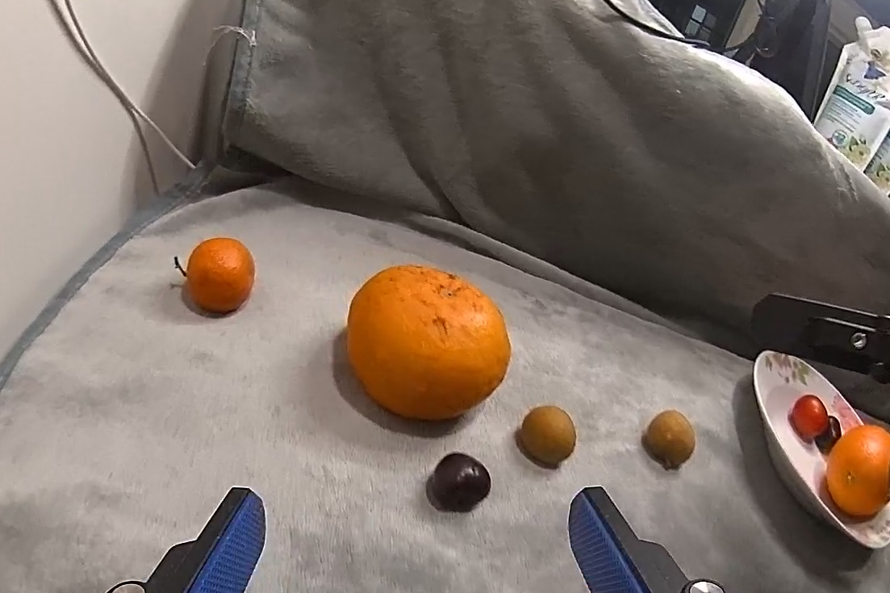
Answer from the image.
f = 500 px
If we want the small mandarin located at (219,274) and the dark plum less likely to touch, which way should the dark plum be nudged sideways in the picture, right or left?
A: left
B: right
B

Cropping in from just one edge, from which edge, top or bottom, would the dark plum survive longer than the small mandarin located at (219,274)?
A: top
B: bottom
A

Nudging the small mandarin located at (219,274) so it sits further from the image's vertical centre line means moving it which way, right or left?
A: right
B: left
B

